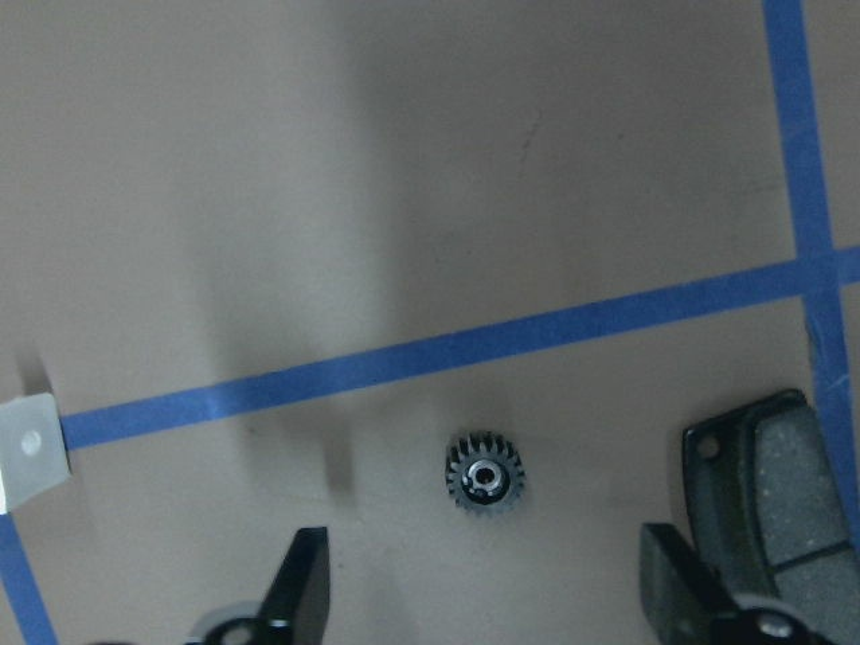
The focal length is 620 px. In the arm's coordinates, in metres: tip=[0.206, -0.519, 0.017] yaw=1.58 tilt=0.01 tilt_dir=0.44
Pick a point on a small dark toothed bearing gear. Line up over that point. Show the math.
Small dark toothed bearing gear: pixel (485, 476)
Spot straight below the gripper: (476, 514)
Error right in the picture ≈ 0.002 m
Error up in the picture ≈ 0.013 m
Picture right, in the arm's axes = (cos(yaw), sin(yaw)) = (cos(1.58), sin(1.58)) = (-0.009, 1.000)
Picture up, in the arm's axes = (-sin(yaw), cos(yaw)) = (-1.000, -0.009)
Move = error right × picture right + error up × picture up = 0.002 × (-0.009, 1.000) + 0.013 × (-1.000, -0.009) = (-0.013, 0.002) m
Target = tip + move = (0.206, -0.519) + (-0.013, 0.002) = (0.193, -0.517) m
Distance to move = √((-0.013)² + 0.002²) = 0.013 m
Lined up before the move (within 0.02 m)? 0.013 < 0.02, so yes
